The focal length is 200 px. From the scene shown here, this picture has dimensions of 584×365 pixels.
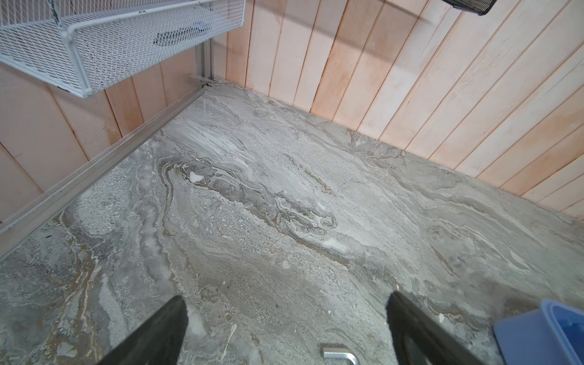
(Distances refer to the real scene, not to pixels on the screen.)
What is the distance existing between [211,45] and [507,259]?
753 millimetres

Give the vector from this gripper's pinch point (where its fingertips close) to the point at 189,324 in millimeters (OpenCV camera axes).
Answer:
(-95, 75, 109)

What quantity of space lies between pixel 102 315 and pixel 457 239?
0.519 metres

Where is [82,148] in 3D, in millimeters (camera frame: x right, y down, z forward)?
(-320, -58, 321)

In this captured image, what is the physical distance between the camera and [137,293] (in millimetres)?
207

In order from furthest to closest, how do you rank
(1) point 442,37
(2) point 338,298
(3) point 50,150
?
(1) point 442,37, (3) point 50,150, (2) point 338,298

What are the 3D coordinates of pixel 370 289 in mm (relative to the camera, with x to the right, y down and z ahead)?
(111, 125, 272)

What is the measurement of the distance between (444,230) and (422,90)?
0.301 metres

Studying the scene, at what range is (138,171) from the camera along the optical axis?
296mm

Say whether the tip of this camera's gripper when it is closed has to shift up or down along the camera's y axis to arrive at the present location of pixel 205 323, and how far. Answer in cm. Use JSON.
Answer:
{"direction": "down", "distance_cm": 7.6}

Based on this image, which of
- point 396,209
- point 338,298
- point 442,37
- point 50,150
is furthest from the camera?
point 442,37

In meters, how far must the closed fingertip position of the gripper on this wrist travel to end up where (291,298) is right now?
0.163

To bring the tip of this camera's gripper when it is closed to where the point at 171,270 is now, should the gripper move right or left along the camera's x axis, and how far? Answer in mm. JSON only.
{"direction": "left", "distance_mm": 127}

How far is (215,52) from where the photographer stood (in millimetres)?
525

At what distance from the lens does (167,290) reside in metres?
0.215

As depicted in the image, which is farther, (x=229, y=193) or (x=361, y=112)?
(x=361, y=112)

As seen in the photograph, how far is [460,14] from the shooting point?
1.275 ft

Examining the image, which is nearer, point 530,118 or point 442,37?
point 442,37

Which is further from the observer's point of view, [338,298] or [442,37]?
[442,37]

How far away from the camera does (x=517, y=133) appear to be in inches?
18.99

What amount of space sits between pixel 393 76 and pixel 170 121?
48.8cm

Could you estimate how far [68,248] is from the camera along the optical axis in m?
0.216

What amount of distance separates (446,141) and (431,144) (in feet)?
0.111

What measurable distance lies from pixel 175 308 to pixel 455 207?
53.0 centimetres

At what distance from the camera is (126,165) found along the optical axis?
297mm

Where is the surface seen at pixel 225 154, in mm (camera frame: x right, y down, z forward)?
(-108, -54, 359)

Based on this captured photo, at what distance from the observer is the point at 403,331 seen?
8.1 centimetres
